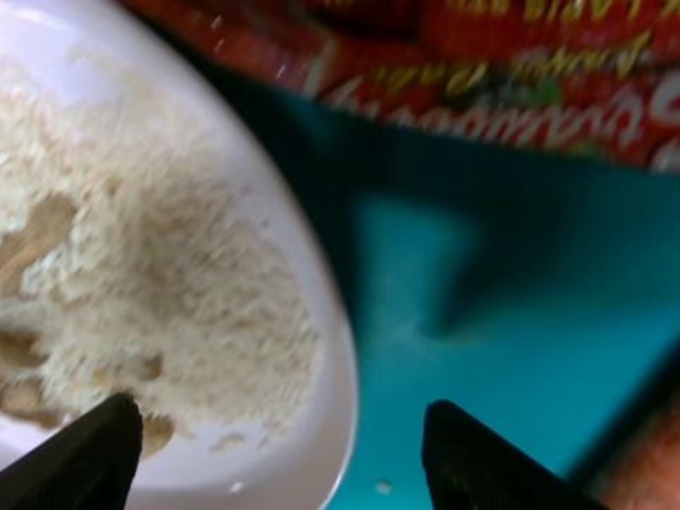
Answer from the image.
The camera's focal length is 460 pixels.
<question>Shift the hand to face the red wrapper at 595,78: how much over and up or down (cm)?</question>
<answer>Correction is 4.4 cm right and 6.7 cm up.</answer>
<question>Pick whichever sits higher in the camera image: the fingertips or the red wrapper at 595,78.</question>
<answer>The red wrapper at 595,78 is higher in the camera image.</answer>
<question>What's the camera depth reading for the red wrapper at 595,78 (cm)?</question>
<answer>The depth is 6.2 cm.</answer>
